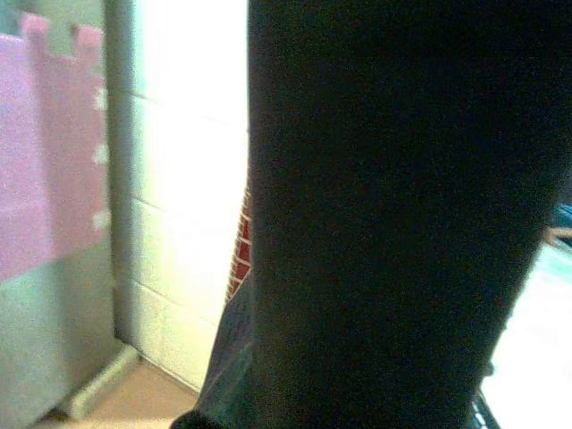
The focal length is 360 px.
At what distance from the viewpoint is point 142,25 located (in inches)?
25.83

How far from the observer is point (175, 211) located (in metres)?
0.759

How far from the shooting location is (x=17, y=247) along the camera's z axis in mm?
572

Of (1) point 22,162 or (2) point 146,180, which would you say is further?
(2) point 146,180

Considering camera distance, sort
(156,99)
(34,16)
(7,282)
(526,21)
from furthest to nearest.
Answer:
1. (156,99)
2. (7,282)
3. (34,16)
4. (526,21)

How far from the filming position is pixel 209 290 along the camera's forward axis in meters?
0.781

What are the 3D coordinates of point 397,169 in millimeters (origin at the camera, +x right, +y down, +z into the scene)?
(19, -7, 65)

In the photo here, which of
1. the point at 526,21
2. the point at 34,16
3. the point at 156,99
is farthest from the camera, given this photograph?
the point at 156,99

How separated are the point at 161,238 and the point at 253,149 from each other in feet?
2.570

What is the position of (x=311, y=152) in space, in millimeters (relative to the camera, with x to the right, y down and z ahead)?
(4, -10, 66)

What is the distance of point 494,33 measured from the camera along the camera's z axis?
0.195ft

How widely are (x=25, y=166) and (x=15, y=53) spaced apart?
15.8 cm

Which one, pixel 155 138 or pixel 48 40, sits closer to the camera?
pixel 48 40

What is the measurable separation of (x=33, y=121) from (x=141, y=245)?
37.2cm

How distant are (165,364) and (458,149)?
101.6 centimetres

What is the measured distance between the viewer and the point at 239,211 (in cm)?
68.5

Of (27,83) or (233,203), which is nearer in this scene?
(27,83)

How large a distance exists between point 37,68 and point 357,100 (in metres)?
0.606

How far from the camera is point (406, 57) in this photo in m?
0.062

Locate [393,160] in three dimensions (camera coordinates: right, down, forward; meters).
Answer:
(0.019, -0.009, 0.065)

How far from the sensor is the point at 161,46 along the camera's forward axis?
0.653 m

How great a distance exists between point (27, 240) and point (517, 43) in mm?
702

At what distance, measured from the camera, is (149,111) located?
709 mm
